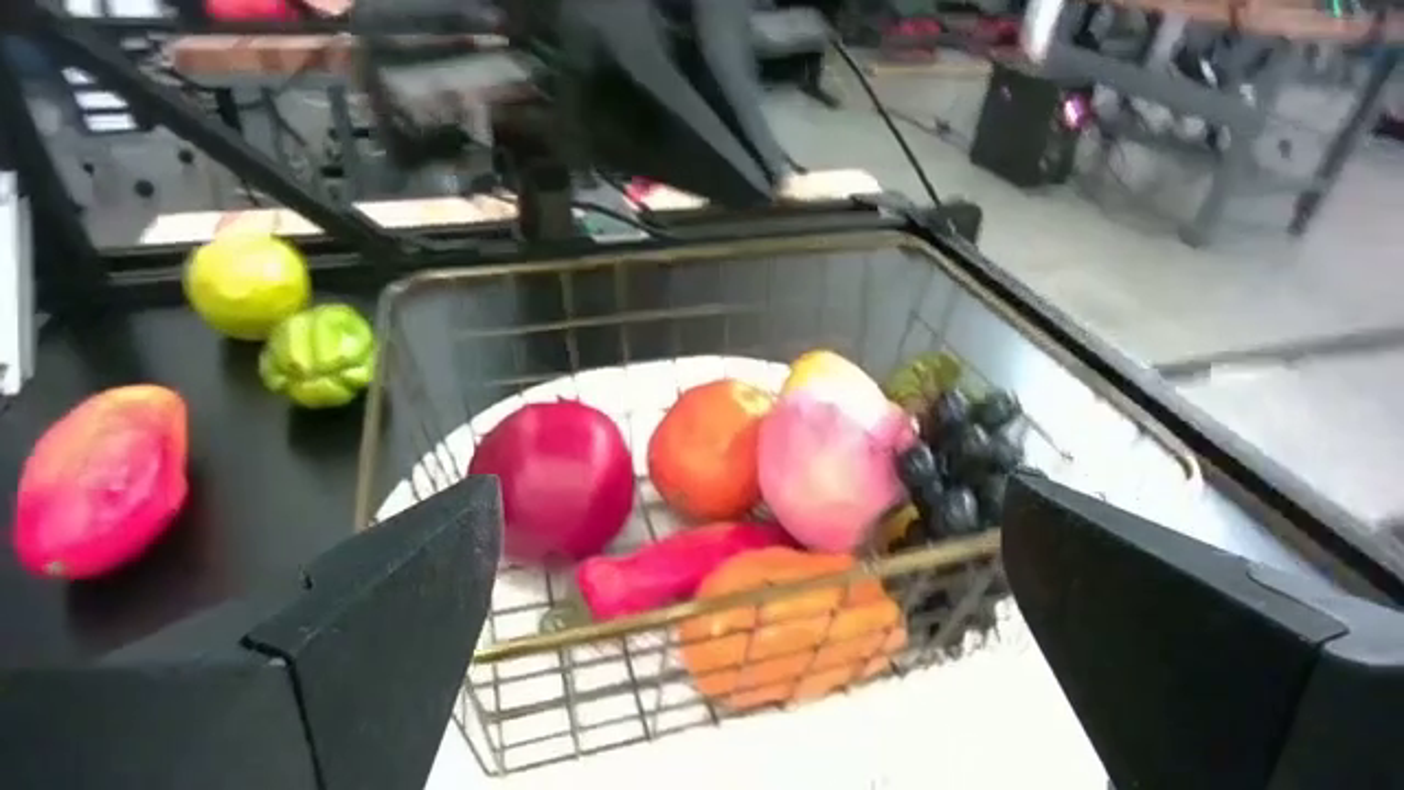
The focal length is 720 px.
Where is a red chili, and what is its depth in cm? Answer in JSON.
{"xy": [657, 565], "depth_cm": 32.5}
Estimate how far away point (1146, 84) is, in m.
3.00
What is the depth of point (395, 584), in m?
0.07
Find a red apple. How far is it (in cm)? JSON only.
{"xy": [551, 475], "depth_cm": 31.9}
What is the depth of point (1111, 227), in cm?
297.6
